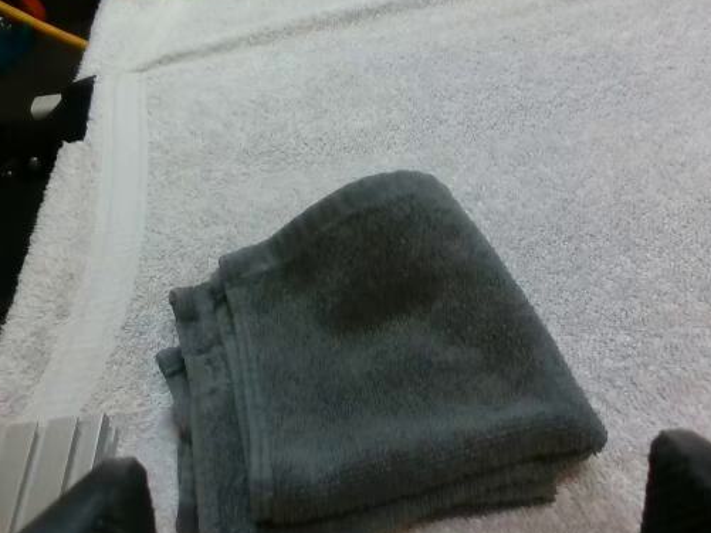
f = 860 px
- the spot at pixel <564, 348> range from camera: 14.6 inches.
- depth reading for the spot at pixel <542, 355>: 12.7 inches.
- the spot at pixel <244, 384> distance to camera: 13.5 inches.
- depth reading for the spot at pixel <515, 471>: 12.3 inches.
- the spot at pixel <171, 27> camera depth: 24.0 inches.
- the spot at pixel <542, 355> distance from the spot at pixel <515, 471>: 1.7 inches.
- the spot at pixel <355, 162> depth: 18.8 inches.
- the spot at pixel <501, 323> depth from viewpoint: 13.1 inches.
